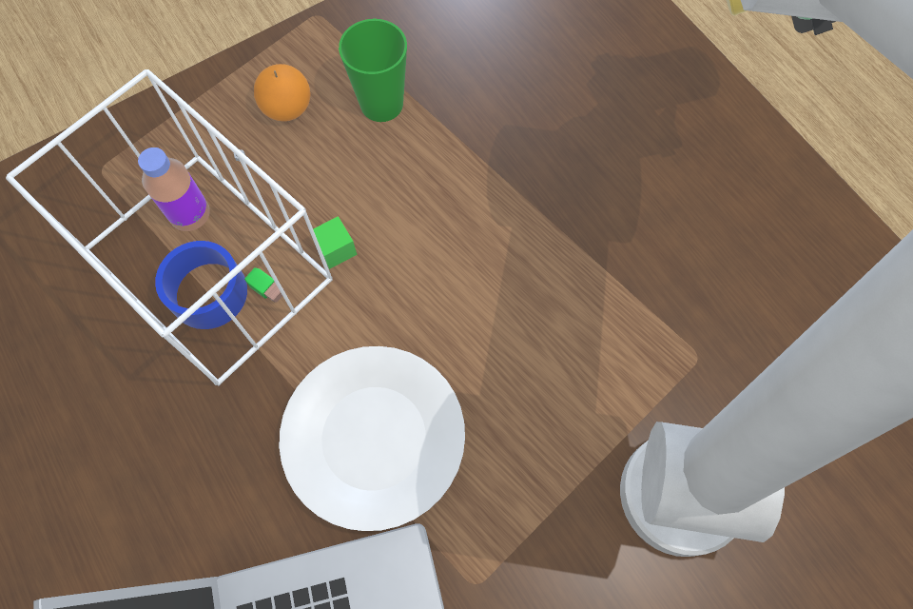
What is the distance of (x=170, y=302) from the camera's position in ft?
2.798

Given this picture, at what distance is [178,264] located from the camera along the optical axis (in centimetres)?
88.9

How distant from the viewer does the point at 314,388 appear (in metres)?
0.850

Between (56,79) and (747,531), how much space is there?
2.039m

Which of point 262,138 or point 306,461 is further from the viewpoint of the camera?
point 262,138

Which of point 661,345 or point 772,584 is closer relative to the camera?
point 772,584

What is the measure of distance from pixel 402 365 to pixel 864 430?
20.15 inches

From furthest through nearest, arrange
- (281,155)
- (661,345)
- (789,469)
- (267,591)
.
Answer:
(281,155) > (661,345) > (267,591) > (789,469)

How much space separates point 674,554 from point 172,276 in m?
0.634

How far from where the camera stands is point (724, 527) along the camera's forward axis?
0.689 metres

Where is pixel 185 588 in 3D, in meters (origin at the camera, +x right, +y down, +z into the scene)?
(-0.262, 0.275, 0.741)

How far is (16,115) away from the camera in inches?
78.02

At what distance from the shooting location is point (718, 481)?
621 mm

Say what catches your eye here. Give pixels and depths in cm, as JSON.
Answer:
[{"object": "cube", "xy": [335, 242], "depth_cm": 89.0}, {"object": "plug", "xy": [263, 284], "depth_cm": 89.3}]

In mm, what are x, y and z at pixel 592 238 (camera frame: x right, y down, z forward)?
(167, -81, 934)

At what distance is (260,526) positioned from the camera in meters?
0.812

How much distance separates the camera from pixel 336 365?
0.858 m

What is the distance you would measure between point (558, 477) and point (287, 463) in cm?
29.2
